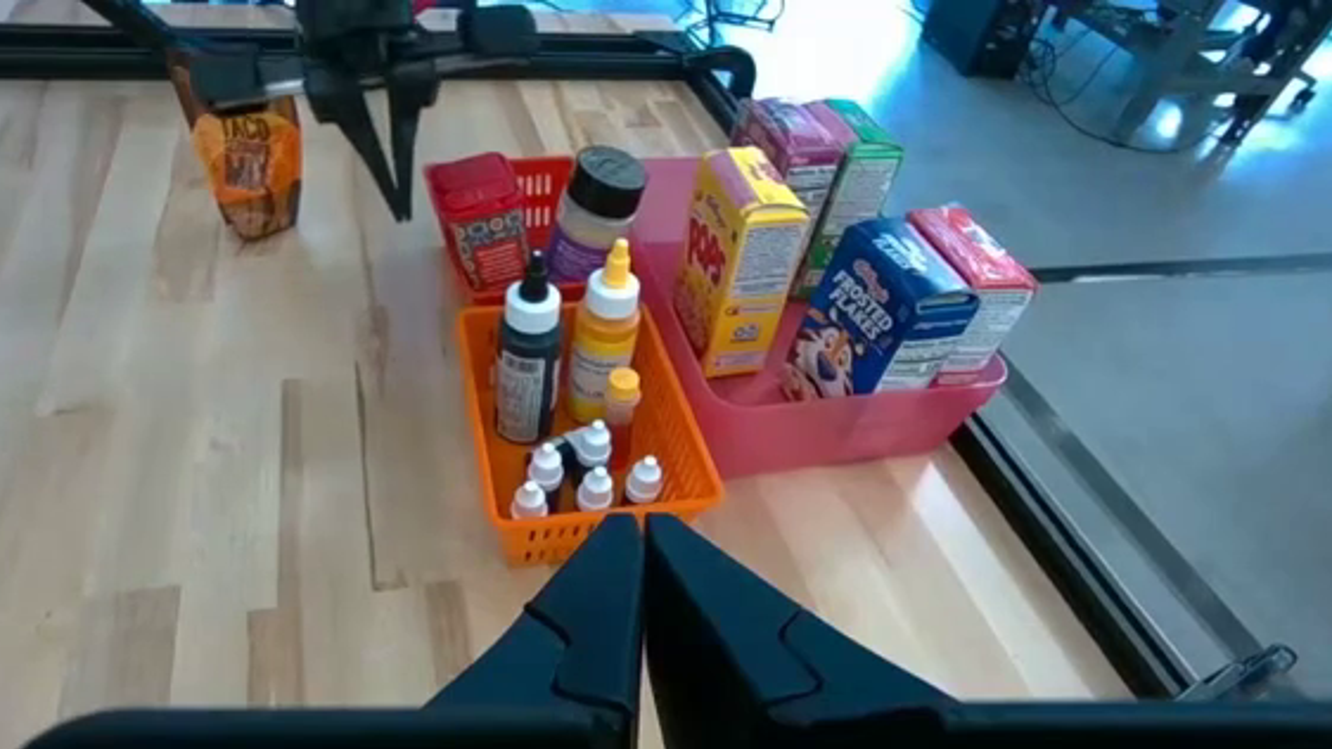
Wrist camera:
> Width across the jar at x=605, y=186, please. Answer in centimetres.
Looks like 4.3 centimetres.
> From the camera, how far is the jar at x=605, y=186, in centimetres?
Looks like 43.4 centimetres.
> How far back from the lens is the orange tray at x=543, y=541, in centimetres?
The orange tray at x=543, y=541 sits about 37.2 centimetres away.
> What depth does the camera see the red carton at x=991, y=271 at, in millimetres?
The red carton at x=991, y=271 sits about 399 millimetres away.
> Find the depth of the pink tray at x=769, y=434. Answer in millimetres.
Looks like 422 millimetres.
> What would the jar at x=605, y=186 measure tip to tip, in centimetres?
8.1 centimetres or so.
